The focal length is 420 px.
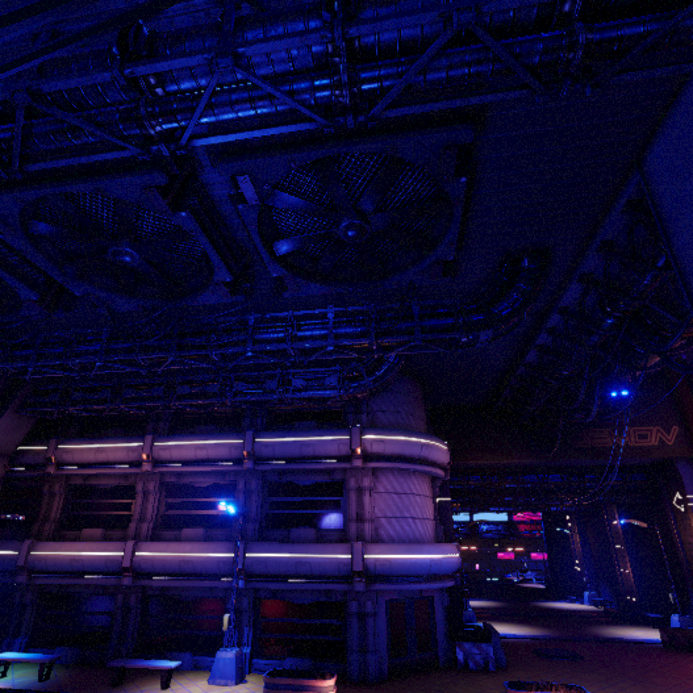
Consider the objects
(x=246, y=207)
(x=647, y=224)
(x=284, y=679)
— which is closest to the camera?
(x=246, y=207)

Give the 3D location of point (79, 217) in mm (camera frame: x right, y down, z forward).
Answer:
(-6276, -2995, 9793)

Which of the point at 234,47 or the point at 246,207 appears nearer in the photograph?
the point at 234,47

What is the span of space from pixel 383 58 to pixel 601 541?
41925mm

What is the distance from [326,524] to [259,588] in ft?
12.2

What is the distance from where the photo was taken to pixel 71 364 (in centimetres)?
1355

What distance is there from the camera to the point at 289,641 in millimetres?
16143

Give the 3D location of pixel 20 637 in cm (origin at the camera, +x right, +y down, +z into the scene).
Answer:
(-1403, 1252, 1699)

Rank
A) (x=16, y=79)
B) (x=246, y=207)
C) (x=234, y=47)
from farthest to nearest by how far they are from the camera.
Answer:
(x=246, y=207), (x=16, y=79), (x=234, y=47)

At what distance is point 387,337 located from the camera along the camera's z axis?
39.8 feet

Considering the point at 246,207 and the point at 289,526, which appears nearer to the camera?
the point at 246,207

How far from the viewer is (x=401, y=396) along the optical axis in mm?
20252

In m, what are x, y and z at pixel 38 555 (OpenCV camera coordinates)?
(-13.54, 9.22, 17.58)

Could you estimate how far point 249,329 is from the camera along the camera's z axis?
476 inches

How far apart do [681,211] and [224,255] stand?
1020 centimetres

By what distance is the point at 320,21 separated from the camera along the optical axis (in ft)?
16.2

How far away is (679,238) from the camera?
8.73 meters

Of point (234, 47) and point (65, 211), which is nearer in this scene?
point (234, 47)

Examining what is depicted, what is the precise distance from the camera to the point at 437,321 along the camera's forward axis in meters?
12.3

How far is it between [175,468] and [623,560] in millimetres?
32248

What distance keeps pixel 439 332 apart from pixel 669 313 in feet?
21.8

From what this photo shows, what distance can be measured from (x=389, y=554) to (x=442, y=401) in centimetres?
1155

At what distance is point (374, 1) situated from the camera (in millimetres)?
4871
